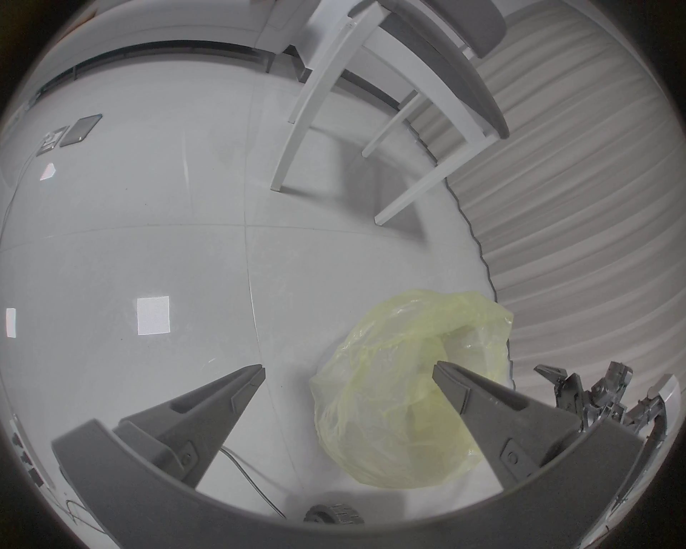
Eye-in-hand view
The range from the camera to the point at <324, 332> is 37 cm.
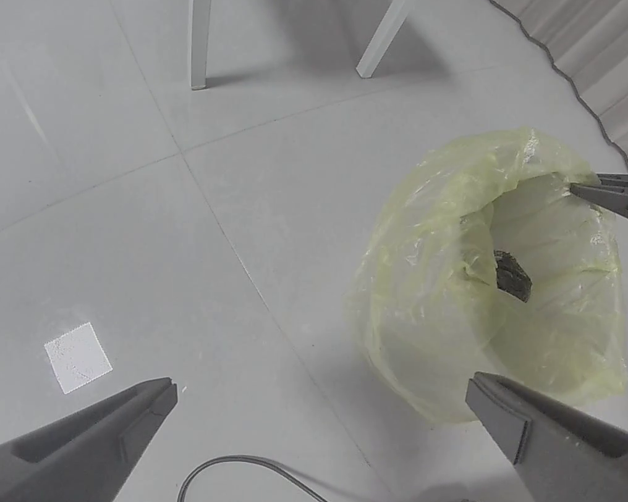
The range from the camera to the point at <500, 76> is 81 cm.
